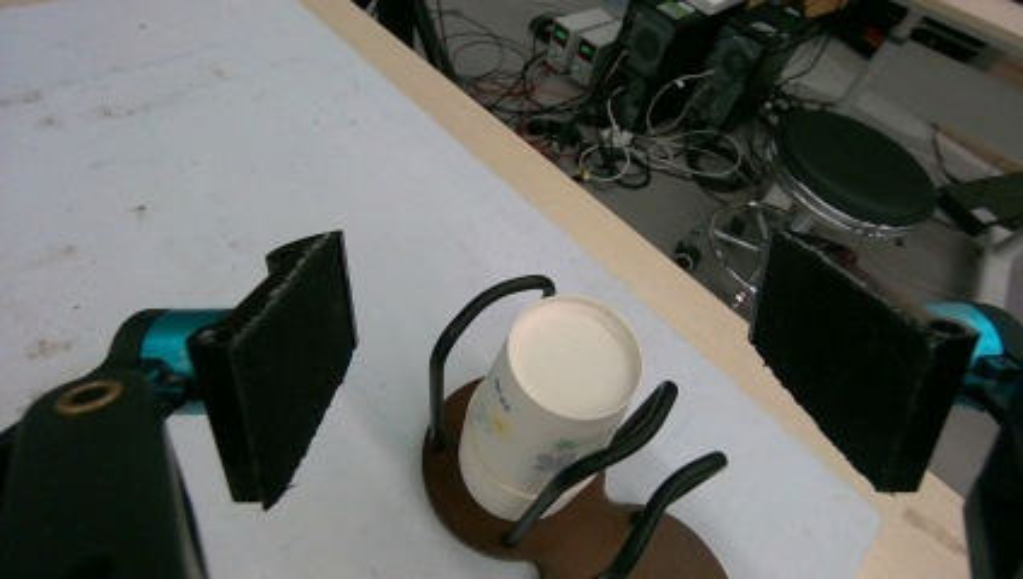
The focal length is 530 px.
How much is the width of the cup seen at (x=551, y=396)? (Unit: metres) My estimate is 0.051 metres.
